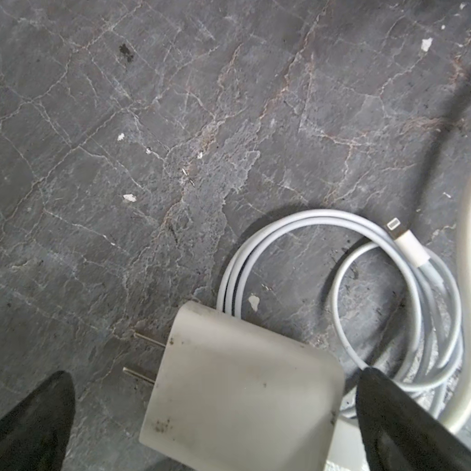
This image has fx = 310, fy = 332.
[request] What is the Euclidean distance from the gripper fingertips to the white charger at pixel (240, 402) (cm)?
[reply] approximately 1.6 cm
